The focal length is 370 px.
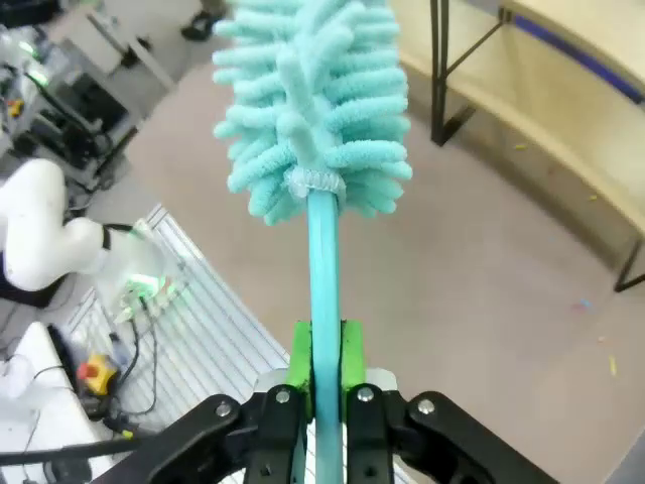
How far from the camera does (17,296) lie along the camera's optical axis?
5.473 feet

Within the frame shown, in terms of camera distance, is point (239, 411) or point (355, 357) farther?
point (355, 357)

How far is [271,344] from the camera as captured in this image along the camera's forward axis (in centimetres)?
71.0

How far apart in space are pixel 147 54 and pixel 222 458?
226.8cm

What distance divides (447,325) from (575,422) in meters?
0.265

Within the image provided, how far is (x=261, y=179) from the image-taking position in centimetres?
13.0

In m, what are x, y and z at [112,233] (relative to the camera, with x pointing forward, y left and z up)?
(0.692, 0.450, 0.033)

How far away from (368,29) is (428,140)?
0.531 metres

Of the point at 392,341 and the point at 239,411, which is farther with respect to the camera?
the point at 392,341

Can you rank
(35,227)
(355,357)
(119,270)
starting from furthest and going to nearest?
(119,270) → (35,227) → (355,357)

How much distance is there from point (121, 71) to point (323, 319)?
10.551 ft

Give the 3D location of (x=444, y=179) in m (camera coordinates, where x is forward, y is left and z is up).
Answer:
(0.577, -0.203, 0.114)

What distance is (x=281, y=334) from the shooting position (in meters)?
0.566

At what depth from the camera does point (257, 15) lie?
4.47 inches

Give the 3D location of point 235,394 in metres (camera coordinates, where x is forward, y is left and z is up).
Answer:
(0.695, 0.180, -0.300)

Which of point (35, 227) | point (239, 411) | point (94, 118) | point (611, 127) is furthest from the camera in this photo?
point (94, 118)

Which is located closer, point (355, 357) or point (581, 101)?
point (355, 357)

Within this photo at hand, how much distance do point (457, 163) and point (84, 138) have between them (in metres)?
2.143

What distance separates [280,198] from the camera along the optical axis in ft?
0.441

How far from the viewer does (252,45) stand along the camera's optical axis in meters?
0.122

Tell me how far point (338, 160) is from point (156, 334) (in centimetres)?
80.7

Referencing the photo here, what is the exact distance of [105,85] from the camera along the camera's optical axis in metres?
1.680

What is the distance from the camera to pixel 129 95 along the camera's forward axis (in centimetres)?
228.7
